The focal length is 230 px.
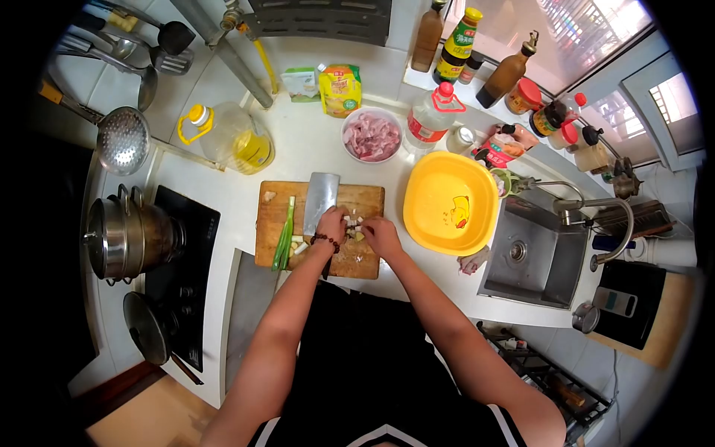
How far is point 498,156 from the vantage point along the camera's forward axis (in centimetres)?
61.3

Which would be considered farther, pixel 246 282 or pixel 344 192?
pixel 246 282

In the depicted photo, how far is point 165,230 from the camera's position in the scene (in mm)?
581

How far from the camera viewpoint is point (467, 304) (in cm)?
68.2

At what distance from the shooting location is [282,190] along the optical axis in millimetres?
681

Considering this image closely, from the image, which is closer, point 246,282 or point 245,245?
point 245,245

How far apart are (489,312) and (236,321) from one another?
41.16 inches

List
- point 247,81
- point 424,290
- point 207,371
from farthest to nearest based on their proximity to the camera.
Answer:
point 207,371, point 247,81, point 424,290

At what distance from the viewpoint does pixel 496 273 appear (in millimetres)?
899

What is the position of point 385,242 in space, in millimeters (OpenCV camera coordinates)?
(54, 57, 555)

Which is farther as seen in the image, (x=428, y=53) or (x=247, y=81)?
(x=247, y=81)

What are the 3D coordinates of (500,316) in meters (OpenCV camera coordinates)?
(0.507, 0.362, 0.679)

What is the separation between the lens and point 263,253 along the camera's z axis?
677mm

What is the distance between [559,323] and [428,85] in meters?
1.119

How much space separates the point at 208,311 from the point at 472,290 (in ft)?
3.257

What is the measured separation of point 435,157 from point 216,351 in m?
1.090

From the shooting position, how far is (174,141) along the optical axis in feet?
1.431

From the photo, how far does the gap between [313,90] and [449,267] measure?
71.4 centimetres

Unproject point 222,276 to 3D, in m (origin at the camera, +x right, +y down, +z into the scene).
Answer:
(-0.516, 0.214, 0.709)

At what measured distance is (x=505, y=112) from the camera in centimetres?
53.7

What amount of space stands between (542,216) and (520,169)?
0.311 meters

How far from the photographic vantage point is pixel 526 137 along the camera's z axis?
521mm

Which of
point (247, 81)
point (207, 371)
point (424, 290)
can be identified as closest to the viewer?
point (424, 290)
